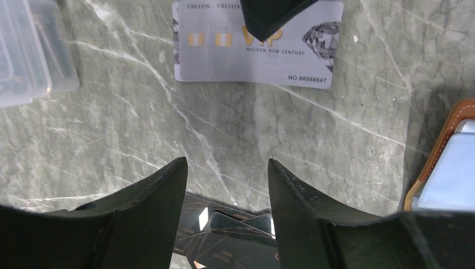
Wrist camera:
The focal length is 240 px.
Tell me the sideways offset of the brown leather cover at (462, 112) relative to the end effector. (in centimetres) right 13.3
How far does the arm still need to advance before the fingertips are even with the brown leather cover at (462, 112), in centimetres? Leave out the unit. 1.6
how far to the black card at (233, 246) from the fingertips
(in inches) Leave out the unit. 3.6
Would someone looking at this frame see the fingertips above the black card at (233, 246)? yes
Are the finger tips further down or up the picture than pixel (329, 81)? down
